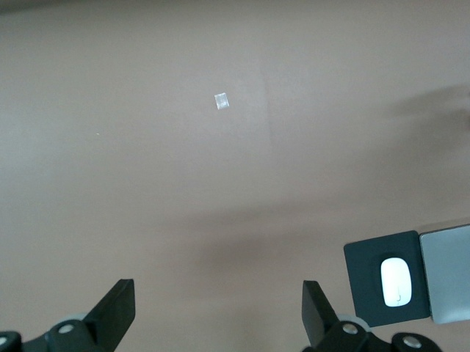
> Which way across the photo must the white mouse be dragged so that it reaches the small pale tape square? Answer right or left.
left
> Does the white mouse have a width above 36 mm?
yes
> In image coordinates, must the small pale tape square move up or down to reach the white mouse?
down
